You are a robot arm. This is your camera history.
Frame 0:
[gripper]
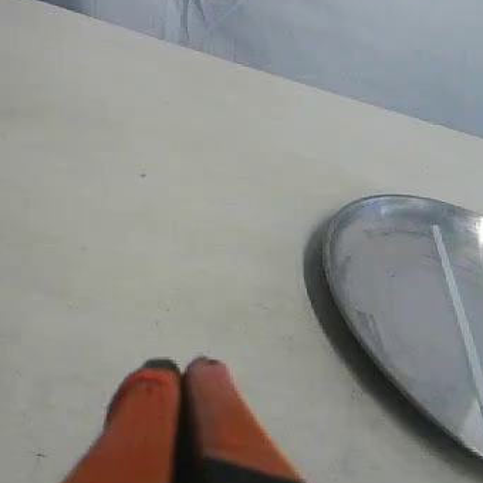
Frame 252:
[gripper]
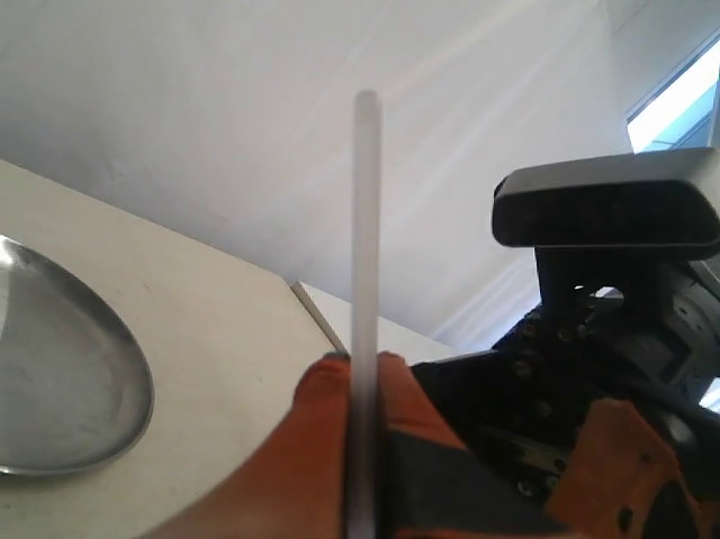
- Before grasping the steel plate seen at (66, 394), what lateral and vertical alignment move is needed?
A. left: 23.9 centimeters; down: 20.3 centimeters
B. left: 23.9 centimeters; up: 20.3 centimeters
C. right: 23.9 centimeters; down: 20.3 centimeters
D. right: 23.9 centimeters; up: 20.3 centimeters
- A. left: 23.9 centimeters; down: 20.3 centimeters
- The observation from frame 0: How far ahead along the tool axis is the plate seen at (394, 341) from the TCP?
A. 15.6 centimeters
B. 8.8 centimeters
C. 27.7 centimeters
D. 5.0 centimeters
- C. 27.7 centimeters
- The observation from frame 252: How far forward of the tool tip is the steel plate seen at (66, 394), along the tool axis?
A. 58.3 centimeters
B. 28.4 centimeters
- B. 28.4 centimeters
